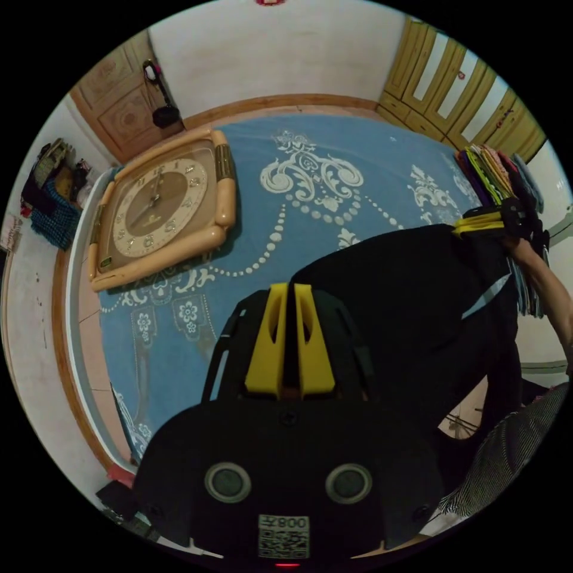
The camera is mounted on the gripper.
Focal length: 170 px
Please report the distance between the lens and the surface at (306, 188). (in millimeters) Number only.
330
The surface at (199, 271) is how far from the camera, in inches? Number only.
11.4
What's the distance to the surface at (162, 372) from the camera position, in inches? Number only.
9.9
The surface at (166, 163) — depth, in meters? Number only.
0.296
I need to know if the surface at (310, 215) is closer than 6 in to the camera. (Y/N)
N
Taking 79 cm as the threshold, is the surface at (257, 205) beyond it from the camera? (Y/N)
N
